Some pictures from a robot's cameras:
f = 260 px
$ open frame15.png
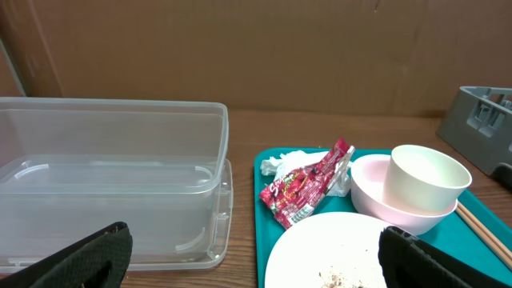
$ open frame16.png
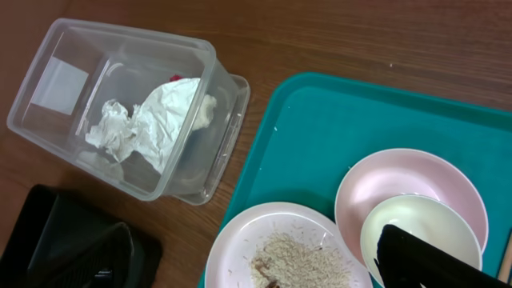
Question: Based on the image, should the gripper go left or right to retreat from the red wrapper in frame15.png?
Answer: left

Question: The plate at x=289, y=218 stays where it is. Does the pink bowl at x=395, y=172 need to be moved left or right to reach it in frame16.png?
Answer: left

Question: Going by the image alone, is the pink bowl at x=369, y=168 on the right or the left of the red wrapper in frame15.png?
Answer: right

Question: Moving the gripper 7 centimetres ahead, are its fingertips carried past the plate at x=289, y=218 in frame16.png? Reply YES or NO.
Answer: NO

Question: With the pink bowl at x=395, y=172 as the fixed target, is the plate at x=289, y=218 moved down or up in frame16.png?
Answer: up

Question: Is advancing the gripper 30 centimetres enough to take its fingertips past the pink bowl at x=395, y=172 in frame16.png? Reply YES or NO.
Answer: YES

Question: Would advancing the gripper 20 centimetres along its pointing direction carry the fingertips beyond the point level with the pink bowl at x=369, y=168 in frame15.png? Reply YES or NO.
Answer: NO

